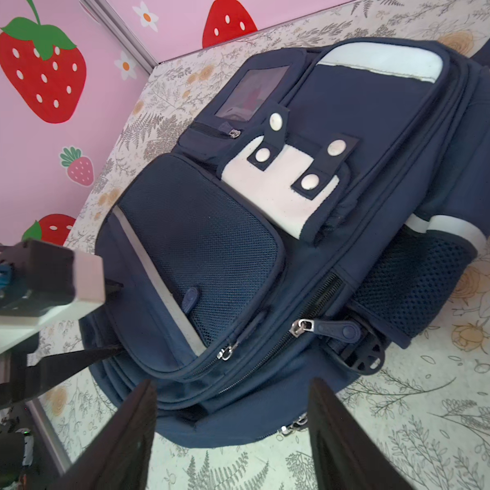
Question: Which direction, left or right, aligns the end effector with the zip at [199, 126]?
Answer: I'd say left.

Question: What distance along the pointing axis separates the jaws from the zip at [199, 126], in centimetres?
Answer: The zip at [199, 126]: 32.0cm.

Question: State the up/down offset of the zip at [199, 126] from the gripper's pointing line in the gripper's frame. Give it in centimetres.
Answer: 4.8cm up in the wrist view.

